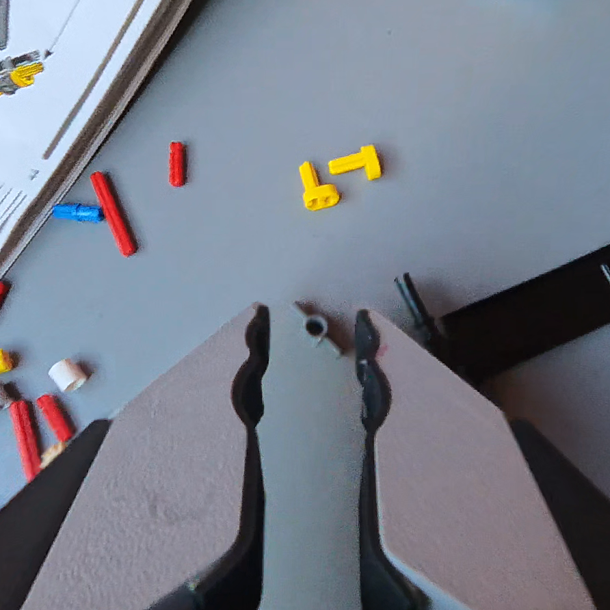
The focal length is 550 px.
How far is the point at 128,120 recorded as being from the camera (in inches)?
8.00

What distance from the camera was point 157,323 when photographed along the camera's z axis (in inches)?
7.11

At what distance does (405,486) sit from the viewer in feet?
0.258

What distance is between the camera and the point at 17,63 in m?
0.192

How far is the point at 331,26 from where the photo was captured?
216 millimetres

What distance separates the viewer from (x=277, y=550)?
159mm

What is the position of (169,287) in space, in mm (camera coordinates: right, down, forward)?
(-44, -4, 184)

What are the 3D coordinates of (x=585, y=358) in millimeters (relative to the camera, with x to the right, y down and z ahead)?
(92, 19, 178)

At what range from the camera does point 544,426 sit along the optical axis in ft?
0.563

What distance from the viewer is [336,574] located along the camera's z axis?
157mm

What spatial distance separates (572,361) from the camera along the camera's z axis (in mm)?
178

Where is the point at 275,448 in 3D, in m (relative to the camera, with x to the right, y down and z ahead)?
(-0.009, 0.046, 0.168)
